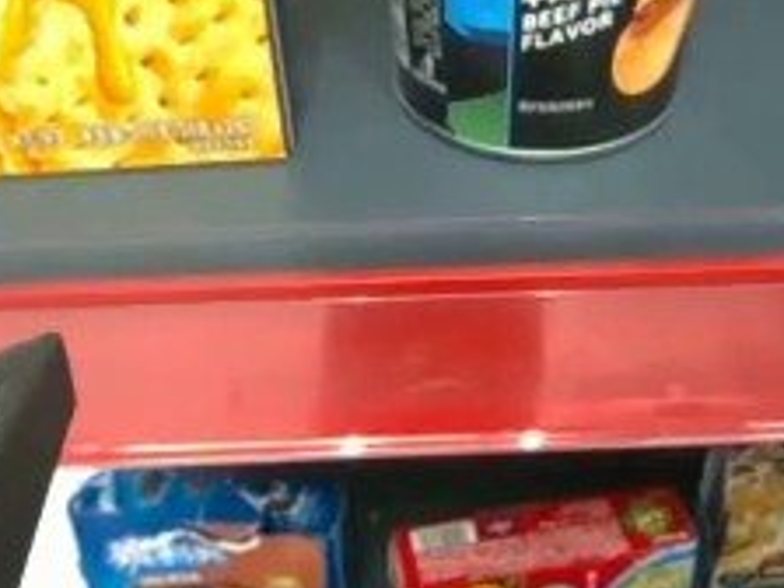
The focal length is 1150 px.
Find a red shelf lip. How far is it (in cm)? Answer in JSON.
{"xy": [558, 355], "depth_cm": 24.0}
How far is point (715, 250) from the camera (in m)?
0.238
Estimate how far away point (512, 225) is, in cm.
23.7
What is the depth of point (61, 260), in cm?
23.8
